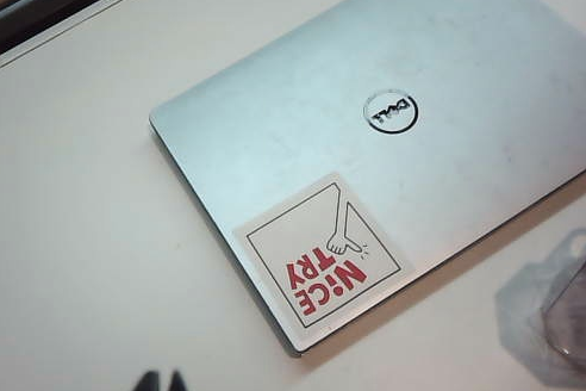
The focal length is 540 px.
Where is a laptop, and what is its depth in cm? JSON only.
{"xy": [385, 126], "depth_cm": 41.5}
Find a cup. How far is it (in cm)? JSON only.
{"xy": [554, 315], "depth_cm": 35.7}
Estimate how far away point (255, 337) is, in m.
0.379
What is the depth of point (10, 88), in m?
0.514
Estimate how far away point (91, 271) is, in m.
0.419
